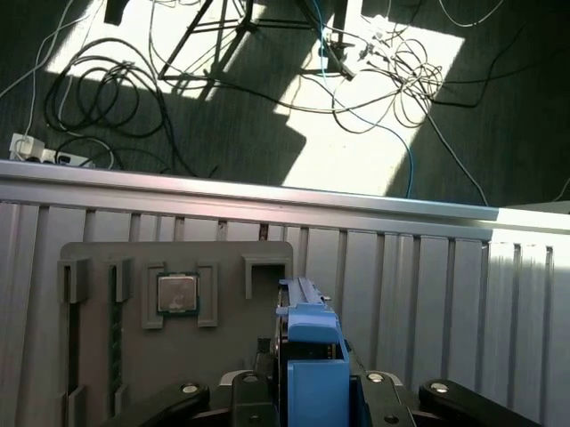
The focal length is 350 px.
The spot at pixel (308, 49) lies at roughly 124.2 cm from the camera.
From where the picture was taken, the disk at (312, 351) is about 12.3 cm away.
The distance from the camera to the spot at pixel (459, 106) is 132.6 cm.
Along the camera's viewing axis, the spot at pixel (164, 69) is 116.6 cm out.
